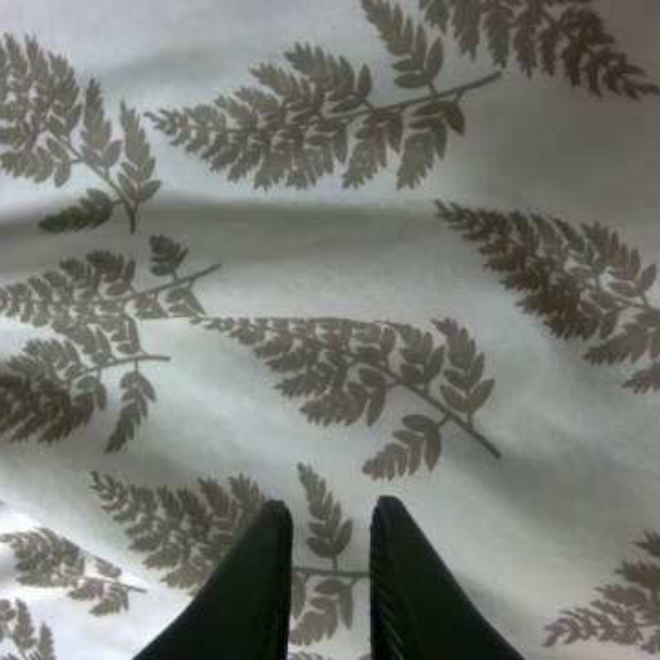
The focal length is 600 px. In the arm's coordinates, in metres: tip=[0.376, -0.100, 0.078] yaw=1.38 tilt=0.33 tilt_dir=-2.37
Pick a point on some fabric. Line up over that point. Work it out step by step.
Fabric: pixel (208, 255)
Spot straight below the gripper: (400, 398)
Error right in the image ≈ -0.057 m
Error up in the image ≈ 0.036 m
Image right, in the arm's axes = (cos(yaw), sin(yaw)) = (cos(1.38), sin(1.38)) = (0.190, 0.982)
Image up, in the arm's axes = (-sin(yaw), cos(yaw)) = (-0.982, 0.190)
Move = error right × image right + error up × image up = -0.057 × (0.190, 0.982) + 0.036 × (-0.982, 0.190) = (-0.046, -0.049) m
Target = tip + move = (0.376, -0.100) + (-0.046, -0.049) = (0.330, -0.149) m
Distance to move = √((-0.046)² + (-0.049)²) = 0.067 m
Already lined up (within 0.02 m)? 0.067 ≥ 0.02, so no
